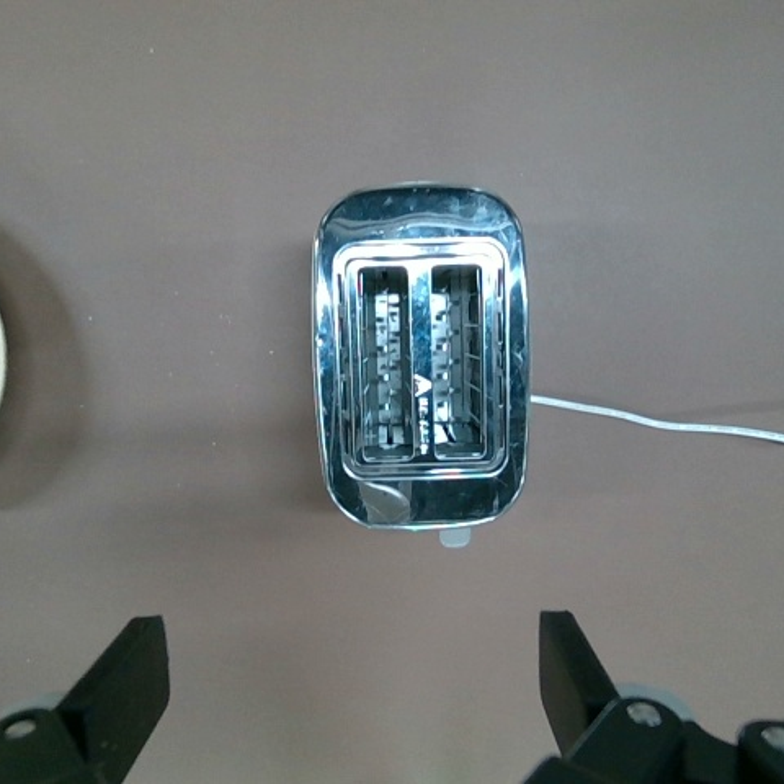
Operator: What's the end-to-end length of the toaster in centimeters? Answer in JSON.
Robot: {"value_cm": 24.1}
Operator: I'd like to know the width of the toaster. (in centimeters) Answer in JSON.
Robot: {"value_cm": 15.2}
